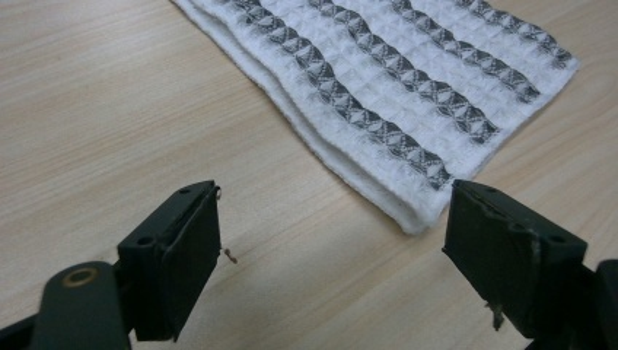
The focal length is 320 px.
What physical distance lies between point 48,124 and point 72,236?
0.053 meters

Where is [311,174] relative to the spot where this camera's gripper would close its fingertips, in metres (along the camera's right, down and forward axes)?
(-0.009, -0.008, 0.018)

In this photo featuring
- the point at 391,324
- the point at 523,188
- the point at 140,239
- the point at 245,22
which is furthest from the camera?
the point at 245,22

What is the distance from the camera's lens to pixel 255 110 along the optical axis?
0.467ft

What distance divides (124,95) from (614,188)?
0.223 metres

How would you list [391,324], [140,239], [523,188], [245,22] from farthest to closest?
[245,22]
[523,188]
[391,324]
[140,239]

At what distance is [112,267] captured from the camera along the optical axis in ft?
0.205

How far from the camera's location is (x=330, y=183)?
0.130 m

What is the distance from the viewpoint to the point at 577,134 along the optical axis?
152 millimetres

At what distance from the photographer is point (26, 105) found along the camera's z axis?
0.439 feet

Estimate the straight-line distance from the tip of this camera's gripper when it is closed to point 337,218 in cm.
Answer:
1.4

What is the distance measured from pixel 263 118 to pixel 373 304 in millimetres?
88

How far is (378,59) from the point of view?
0.161 m

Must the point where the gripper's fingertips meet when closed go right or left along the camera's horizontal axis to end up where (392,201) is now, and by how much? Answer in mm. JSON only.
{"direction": "right", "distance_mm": 24}

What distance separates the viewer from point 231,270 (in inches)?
4.41

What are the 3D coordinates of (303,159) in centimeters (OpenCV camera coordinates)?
(-0.2, -0.7, 13.4)

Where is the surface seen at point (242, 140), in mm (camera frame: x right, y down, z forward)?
(-28, -15, 135)

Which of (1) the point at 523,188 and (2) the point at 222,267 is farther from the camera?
(1) the point at 523,188

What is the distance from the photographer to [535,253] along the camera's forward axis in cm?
6.1

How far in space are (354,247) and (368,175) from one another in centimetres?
3.0

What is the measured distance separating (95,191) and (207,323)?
0.066 metres

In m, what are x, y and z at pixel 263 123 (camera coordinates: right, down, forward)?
(-0.020, -0.023, 0.139)

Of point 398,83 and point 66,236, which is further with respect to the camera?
point 398,83

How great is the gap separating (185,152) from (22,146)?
0.064 m

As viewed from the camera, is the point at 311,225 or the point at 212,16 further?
the point at 212,16

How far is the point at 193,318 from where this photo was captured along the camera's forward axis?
0.105 metres

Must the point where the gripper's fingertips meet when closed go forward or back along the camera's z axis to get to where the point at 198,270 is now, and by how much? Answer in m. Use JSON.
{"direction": "back", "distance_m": 0.033}
